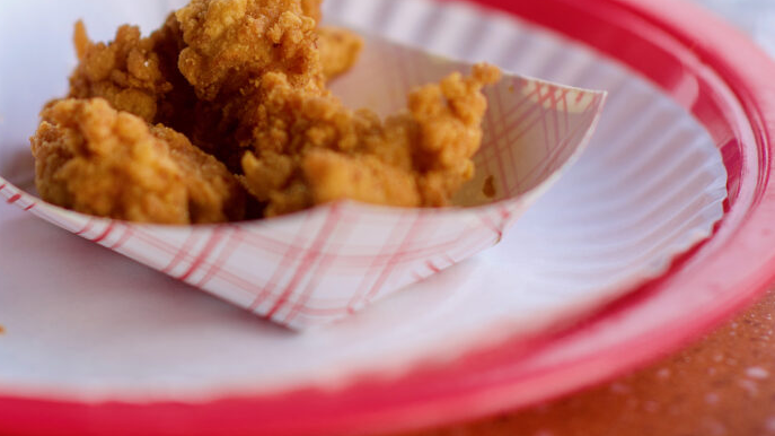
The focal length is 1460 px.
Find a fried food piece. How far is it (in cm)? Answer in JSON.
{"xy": [363, 146], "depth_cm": 27.8}
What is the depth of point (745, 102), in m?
0.330
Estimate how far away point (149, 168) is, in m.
0.274
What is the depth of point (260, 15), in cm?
30.3
